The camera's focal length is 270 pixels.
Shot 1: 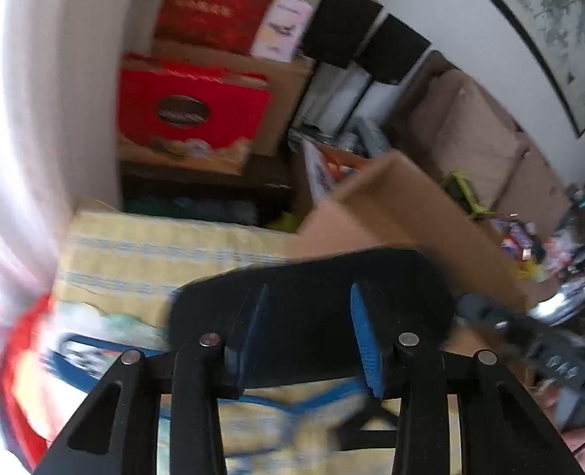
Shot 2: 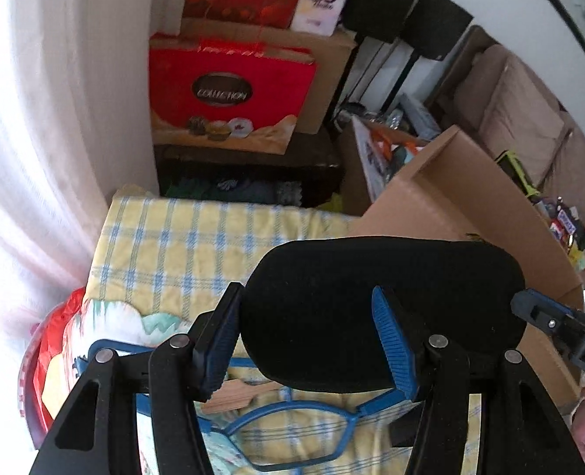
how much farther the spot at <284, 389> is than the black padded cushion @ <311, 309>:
93 millimeters
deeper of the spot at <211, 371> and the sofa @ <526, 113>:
the sofa @ <526, 113>
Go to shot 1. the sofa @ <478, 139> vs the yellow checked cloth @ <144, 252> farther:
the sofa
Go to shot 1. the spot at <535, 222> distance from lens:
1223 millimeters
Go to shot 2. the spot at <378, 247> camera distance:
128 millimeters
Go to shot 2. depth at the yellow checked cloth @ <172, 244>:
249 millimeters
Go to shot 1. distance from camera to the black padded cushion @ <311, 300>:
161 millimeters
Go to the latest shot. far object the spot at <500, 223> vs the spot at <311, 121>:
the spot at <311, 121>
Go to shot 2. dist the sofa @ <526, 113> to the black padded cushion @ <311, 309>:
1067 millimeters
